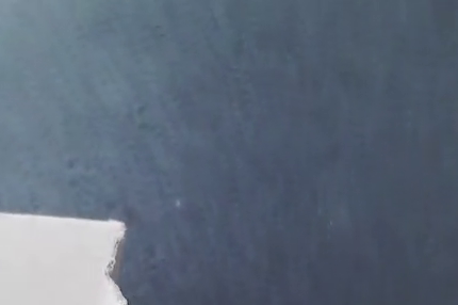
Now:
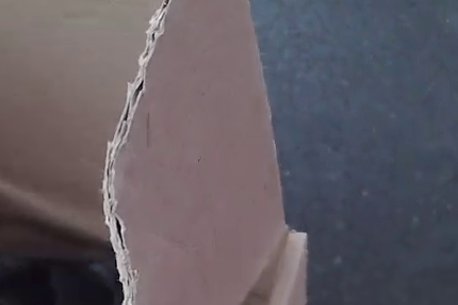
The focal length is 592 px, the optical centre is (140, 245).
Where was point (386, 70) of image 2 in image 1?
[249, 301]
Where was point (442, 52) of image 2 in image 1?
[319, 263]
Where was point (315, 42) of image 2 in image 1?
[173, 273]
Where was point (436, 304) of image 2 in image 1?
out of view
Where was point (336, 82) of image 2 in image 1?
out of view
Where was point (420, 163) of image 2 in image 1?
out of view
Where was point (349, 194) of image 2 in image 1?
out of view
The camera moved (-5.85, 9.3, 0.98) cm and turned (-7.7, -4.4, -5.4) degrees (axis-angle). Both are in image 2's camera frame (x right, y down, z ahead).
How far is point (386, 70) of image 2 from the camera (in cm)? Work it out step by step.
Same point in image 1: (249, 301)
Lens distortion: too large to triangulate
Depth ≈ 28.8 cm
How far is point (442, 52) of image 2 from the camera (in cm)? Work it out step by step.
Same point in image 1: (319, 263)
Lens distortion: too large to triangulate
Depth ≈ 28.2 cm
